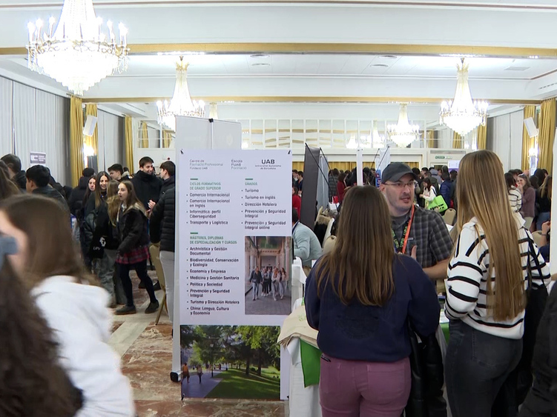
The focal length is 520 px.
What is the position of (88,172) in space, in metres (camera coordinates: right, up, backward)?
(-2.78, 0.53, -7.55)

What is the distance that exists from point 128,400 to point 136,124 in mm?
18304

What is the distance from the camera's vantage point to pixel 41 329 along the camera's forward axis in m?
0.88

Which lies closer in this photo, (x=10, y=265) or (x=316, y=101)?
(x=10, y=265)

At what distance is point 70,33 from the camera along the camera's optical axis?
16.5ft

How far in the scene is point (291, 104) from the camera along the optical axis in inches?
699

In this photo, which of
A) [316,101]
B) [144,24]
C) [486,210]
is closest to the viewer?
[486,210]

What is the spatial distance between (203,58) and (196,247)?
833cm

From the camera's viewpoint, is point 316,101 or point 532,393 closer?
point 532,393

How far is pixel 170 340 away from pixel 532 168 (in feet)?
42.1

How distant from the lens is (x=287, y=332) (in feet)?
8.36

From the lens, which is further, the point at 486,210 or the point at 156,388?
the point at 156,388

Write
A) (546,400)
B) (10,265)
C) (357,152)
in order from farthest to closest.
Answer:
1. (357,152)
2. (546,400)
3. (10,265)

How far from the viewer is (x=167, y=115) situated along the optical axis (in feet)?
32.4

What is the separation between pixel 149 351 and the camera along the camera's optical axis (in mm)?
4660

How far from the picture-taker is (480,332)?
82.9 inches

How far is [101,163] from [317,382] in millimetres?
14465

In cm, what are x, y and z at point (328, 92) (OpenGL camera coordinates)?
(132, 309, -1365)

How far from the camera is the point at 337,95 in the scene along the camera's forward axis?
1364cm

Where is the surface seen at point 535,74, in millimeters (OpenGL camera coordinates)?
(6369, 3322, -12727)

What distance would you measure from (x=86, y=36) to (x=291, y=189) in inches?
119

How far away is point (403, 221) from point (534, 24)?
22.9 feet

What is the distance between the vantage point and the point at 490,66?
11701 millimetres
